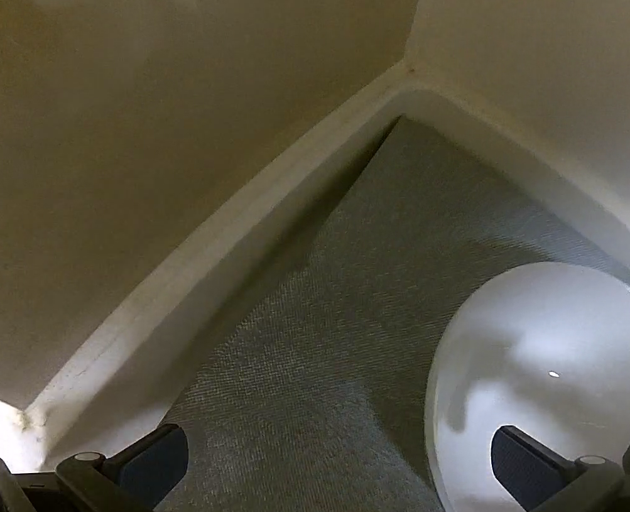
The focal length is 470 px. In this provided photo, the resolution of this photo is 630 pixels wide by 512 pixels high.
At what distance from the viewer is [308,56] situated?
15.6 centimetres

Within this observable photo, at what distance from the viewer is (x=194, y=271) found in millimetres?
166

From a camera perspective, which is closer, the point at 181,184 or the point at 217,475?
the point at 181,184

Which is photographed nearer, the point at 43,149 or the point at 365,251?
the point at 43,149

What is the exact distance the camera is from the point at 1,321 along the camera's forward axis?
103 millimetres

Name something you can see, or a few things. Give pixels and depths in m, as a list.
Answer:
- grey mat (305, 350): 0.196 m
- wall (73, 117): 0.091 m
- bowl (563, 362): 0.175 m

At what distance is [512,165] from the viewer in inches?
8.98

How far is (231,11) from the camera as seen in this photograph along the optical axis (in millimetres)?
110

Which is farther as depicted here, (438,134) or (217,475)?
(438,134)

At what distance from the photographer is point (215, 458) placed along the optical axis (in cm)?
17.2

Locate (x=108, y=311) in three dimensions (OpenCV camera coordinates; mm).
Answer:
(-71, 17, 149)

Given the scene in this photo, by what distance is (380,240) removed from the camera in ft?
0.70

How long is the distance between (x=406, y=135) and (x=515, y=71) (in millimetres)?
66

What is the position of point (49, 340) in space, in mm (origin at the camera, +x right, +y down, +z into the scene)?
(-83, 24, 127)

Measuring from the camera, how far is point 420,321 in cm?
20.6

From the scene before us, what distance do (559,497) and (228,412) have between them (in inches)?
5.51

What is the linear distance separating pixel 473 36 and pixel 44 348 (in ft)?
0.73
